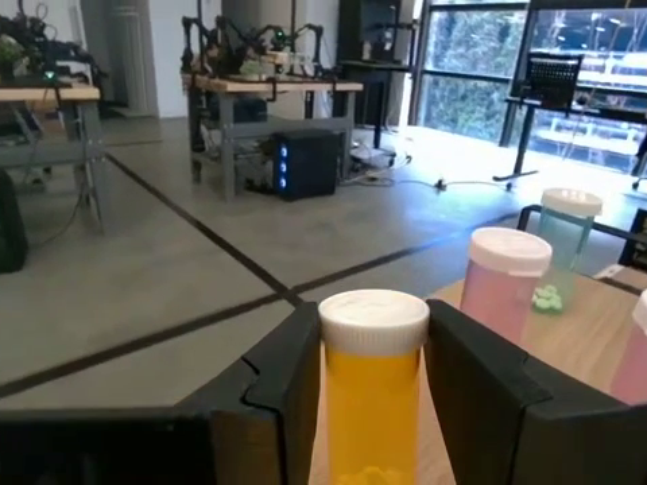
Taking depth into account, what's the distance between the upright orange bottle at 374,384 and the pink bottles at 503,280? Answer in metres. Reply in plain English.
Close to 0.07m.
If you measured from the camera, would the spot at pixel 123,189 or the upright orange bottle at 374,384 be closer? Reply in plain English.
Going with the upright orange bottle at 374,384.
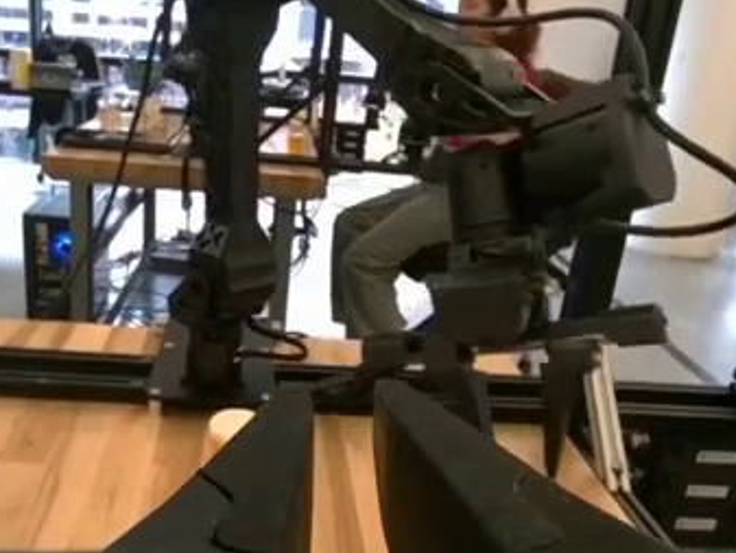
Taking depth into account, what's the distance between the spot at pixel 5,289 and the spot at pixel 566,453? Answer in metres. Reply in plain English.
Close to 2.63m.
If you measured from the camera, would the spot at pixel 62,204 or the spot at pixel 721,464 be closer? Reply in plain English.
Going with the spot at pixel 721,464.
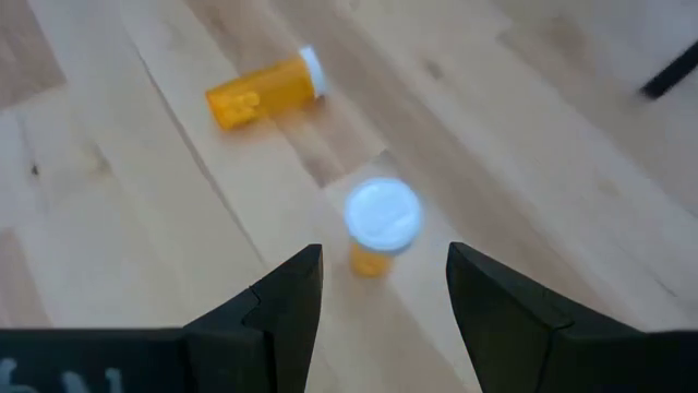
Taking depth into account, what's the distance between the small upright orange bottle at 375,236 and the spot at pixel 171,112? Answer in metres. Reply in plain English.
Close to 0.16m.
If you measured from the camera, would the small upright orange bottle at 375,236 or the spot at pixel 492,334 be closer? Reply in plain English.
Going with the spot at pixel 492,334.
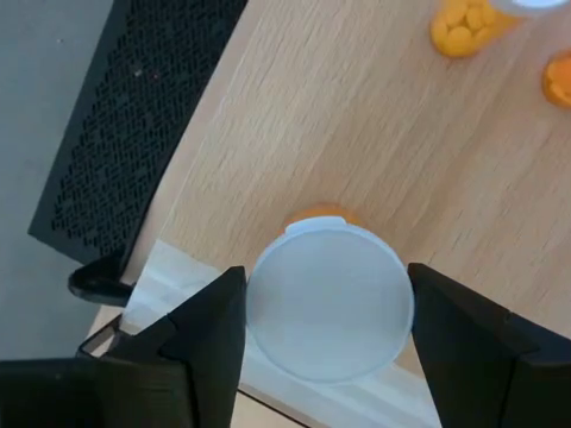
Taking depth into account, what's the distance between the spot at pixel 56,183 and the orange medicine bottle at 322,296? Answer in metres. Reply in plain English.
Close to 0.66m.
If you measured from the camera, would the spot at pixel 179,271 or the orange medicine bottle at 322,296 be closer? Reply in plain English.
Going with the orange medicine bottle at 322,296.
